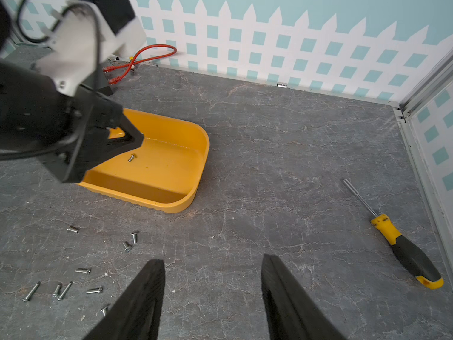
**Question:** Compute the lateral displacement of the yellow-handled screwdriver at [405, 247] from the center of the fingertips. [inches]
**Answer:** 12.0 inches right

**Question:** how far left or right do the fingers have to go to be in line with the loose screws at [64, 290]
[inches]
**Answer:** 8.9 inches left

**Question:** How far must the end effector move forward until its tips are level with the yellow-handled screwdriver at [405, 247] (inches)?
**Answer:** 6.6 inches

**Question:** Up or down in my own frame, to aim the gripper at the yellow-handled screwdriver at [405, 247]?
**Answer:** down

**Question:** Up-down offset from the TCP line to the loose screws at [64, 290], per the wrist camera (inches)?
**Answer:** 8.3 inches down

